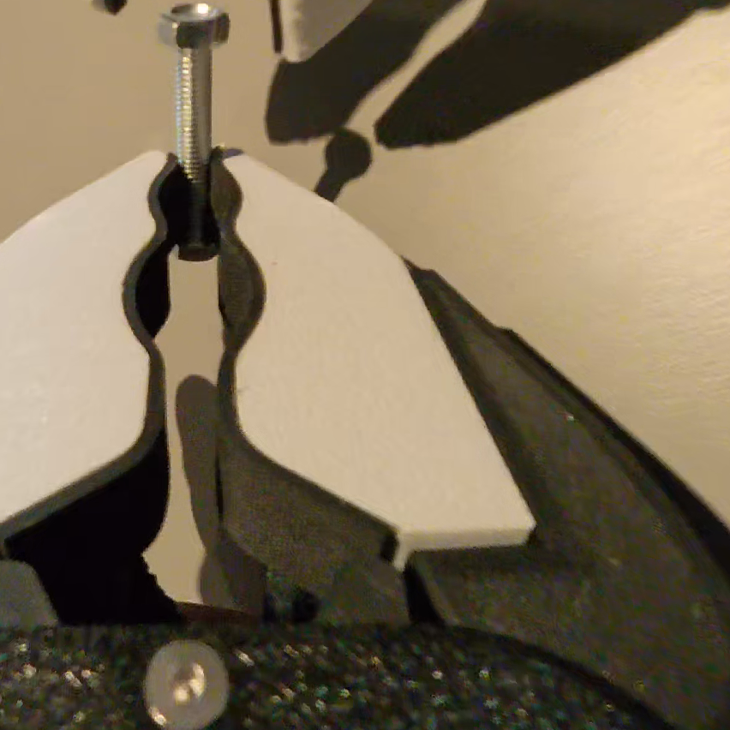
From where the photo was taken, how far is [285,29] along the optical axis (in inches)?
3.71

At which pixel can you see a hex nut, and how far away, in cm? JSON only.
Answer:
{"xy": [193, 26], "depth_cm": 9.8}

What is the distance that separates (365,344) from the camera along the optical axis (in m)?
0.089

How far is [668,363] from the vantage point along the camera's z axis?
0.373 ft

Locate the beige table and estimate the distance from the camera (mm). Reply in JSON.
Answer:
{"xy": [619, 286], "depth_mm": 116}

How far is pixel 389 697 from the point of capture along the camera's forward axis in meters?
0.058

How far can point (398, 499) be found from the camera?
0.074 meters

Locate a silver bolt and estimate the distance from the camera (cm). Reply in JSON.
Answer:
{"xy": [193, 108], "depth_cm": 10.6}
